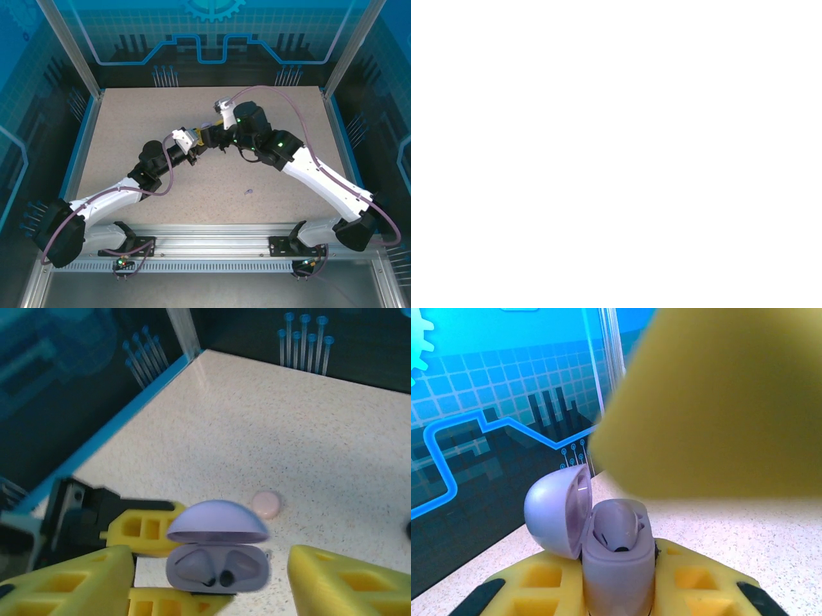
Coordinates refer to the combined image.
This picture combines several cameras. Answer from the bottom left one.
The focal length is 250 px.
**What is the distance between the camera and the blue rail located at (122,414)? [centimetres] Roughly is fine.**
73 centimetres

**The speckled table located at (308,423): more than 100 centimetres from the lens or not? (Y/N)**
N

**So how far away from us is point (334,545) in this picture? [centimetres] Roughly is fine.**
38 centimetres

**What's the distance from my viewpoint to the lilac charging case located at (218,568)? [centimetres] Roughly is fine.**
11 centimetres

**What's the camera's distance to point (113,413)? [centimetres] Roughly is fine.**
73 centimetres

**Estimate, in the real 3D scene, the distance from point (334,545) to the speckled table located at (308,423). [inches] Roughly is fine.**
10 inches

